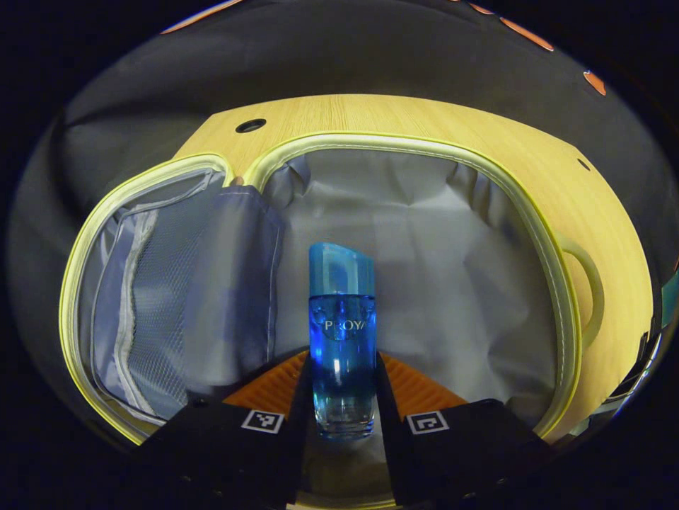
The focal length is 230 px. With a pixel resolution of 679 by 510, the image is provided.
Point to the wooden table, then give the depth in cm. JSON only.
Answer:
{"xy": [388, 117], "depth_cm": 32.2}

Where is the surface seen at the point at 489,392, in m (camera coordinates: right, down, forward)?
(0.113, 0.117, 0.112)

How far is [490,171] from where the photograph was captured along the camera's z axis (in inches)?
5.77

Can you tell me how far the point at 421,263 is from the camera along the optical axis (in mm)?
170

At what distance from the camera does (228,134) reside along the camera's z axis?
317mm

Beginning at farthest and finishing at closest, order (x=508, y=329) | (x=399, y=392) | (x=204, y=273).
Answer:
(x=508, y=329), (x=204, y=273), (x=399, y=392)

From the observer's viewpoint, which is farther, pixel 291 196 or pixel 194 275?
pixel 291 196

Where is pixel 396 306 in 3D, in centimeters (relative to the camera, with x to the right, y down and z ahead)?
(4.1, 4.2, 15.5)

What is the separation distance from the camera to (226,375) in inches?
3.47

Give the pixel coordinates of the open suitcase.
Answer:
(551, 283)

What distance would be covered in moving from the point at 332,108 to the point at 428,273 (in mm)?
384

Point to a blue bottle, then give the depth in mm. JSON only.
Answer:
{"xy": [341, 333], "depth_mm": 117}

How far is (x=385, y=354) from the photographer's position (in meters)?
0.13

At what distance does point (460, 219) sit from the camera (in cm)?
18.5

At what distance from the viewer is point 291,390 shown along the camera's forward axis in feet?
0.29

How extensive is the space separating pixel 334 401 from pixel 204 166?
9.38 inches

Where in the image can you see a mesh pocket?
(155, 297)

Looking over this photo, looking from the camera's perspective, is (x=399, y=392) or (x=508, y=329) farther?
(x=508, y=329)

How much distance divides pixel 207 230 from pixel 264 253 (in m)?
0.04

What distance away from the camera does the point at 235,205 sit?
0.13 meters

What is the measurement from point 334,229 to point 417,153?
102mm
